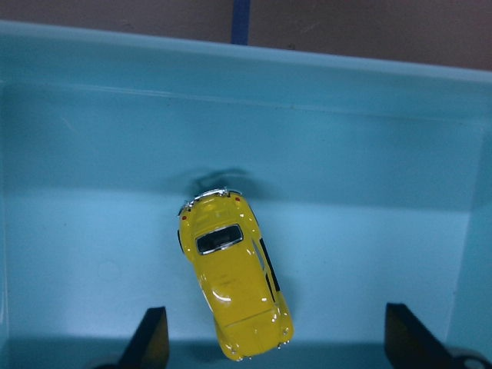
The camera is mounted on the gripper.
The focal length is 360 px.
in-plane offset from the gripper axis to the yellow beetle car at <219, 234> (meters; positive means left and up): (+0.028, +0.028)
